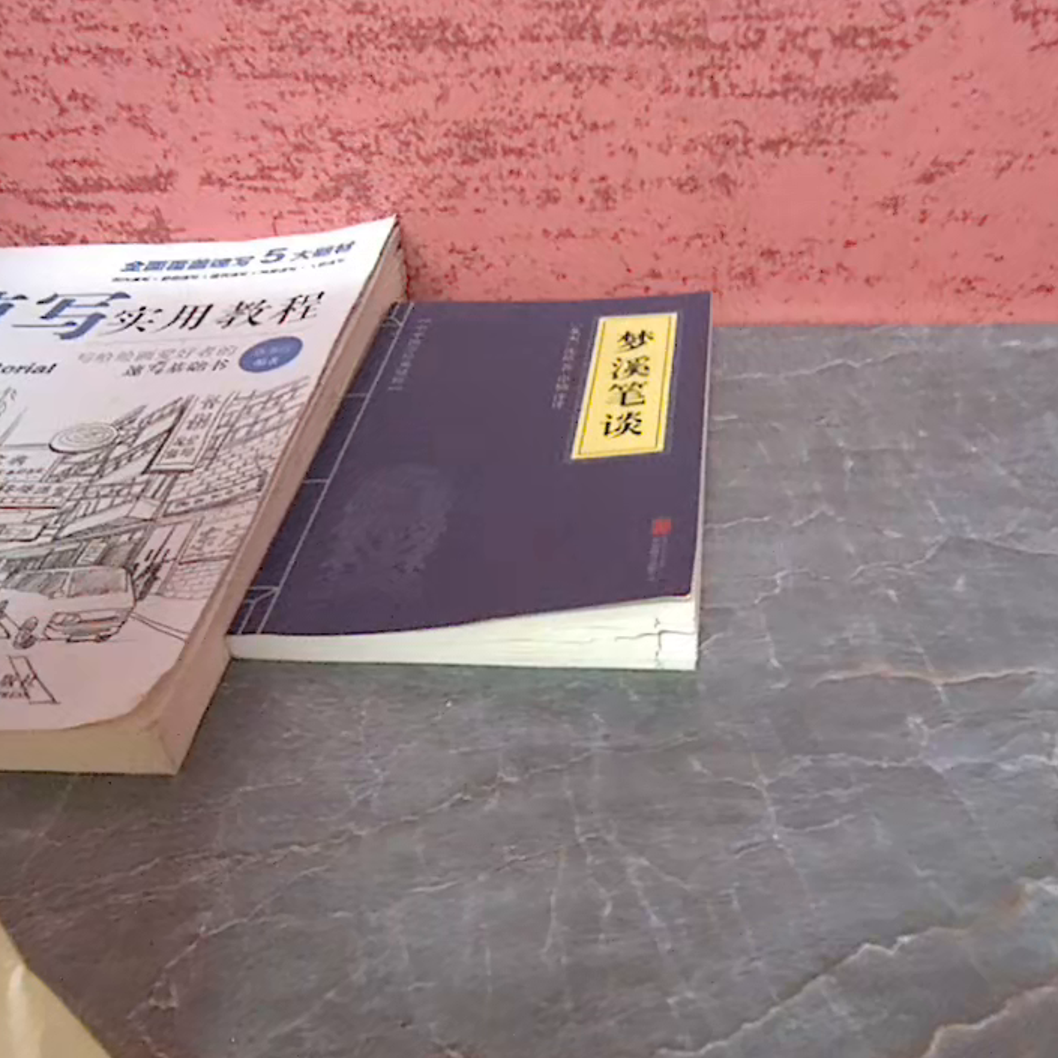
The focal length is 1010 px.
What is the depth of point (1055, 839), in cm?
23.4
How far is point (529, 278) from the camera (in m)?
0.43
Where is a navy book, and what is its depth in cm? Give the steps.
Location: (491, 521)
Edge pixels: (308, 471), (701, 481)
Span in the image = sqrt((701 - 308)**2 + (481 - 471)**2) = 393 px
Actual span ~ 12.7 cm
Depth = focal length * actual span / span in the image = 1010 * 12.7 / 393 = 32.6 cm
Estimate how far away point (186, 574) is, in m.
0.28
